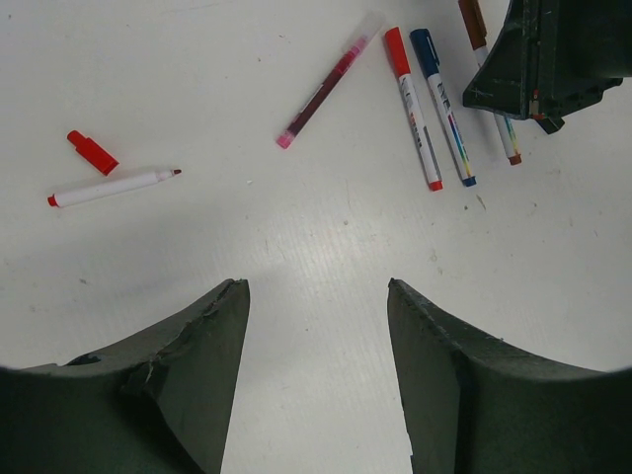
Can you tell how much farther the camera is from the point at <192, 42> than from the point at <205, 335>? Approx. 19.6 cm.
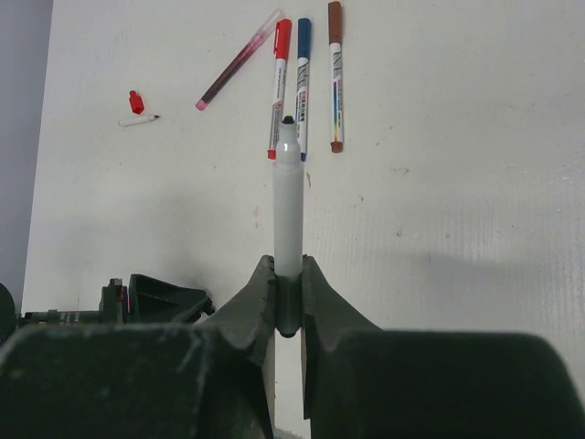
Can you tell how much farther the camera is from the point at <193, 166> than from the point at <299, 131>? Approx. 8.9 cm.
